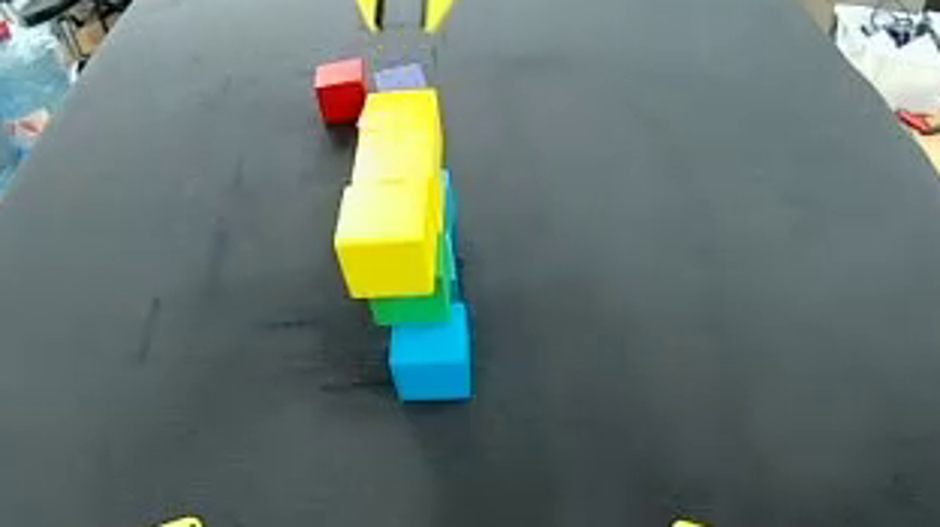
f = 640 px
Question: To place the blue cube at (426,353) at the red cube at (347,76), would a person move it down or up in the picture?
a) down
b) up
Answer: b) up

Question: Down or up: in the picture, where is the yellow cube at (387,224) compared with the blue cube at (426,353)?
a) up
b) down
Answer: a) up

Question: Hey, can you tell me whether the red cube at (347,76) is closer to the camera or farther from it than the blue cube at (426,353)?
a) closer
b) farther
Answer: b) farther

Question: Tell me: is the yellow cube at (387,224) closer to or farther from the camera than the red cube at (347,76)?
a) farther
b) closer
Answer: b) closer

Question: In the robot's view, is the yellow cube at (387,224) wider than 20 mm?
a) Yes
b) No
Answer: a) Yes

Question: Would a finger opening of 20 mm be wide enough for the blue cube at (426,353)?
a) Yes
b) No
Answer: b) No

